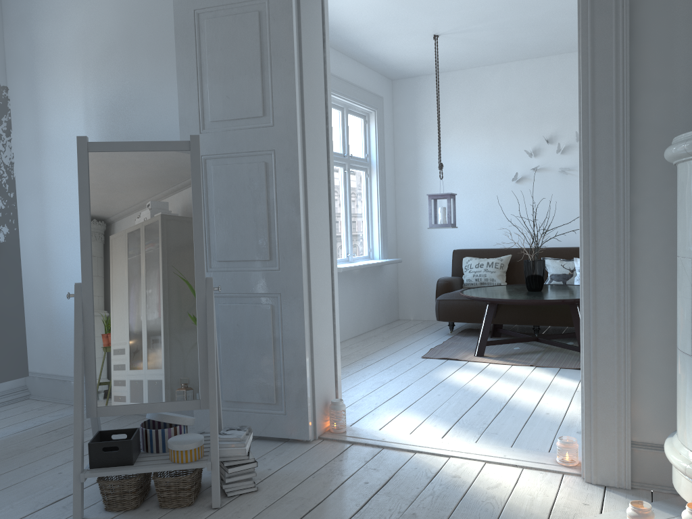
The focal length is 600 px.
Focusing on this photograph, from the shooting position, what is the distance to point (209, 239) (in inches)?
123

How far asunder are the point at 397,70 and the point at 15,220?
437 cm

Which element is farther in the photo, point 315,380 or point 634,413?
point 315,380

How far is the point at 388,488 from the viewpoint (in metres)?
2.48

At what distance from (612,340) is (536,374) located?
1.99 meters

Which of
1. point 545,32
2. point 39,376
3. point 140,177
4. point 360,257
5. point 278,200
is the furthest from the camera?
point 360,257

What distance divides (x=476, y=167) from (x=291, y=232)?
4130 millimetres

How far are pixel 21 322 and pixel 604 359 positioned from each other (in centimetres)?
318

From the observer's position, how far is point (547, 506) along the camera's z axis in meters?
2.28

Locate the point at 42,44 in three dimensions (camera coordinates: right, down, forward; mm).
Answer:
(-1943, -1451, 3842)

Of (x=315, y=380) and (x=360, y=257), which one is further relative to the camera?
(x=360, y=257)

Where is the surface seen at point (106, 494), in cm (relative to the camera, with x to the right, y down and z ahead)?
(-96, 90, 241)

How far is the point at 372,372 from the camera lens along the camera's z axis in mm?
4548

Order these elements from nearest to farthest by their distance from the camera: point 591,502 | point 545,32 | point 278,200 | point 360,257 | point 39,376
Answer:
point 591,502
point 278,200
point 39,376
point 545,32
point 360,257

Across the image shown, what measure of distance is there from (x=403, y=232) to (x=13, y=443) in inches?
188

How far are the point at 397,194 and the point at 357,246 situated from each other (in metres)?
1.09

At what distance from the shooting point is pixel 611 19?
7.58 ft

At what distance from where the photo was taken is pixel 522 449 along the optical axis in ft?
9.31

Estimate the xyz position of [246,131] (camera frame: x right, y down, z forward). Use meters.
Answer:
(-0.50, -0.70, 3.02)

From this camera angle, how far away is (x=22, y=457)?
9.82ft

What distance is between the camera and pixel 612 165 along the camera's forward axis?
2.35 meters

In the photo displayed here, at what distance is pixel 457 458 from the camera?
9.11 feet

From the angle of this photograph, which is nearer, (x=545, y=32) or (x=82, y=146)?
(x=82, y=146)
